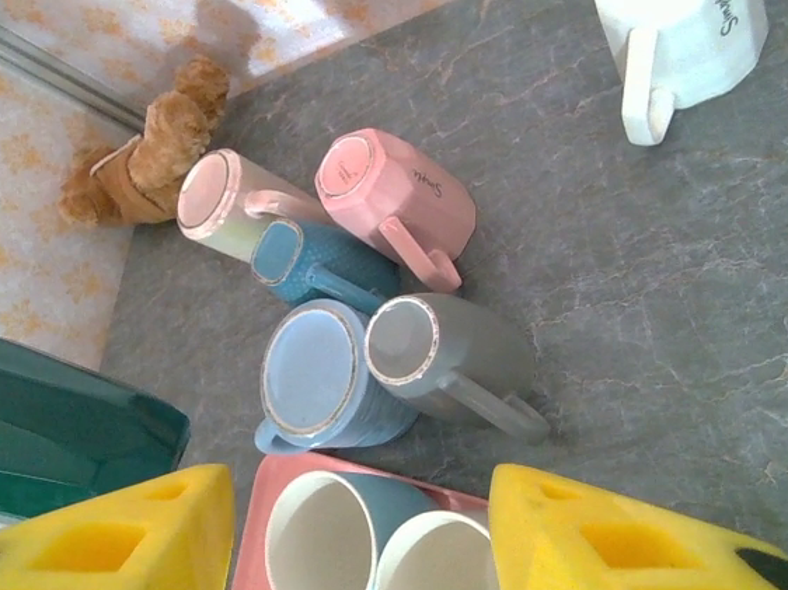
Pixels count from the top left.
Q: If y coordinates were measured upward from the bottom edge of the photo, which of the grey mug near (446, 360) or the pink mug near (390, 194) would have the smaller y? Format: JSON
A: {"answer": "the grey mug"}
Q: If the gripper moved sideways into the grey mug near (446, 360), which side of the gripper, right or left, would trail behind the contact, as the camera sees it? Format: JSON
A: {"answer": "left"}
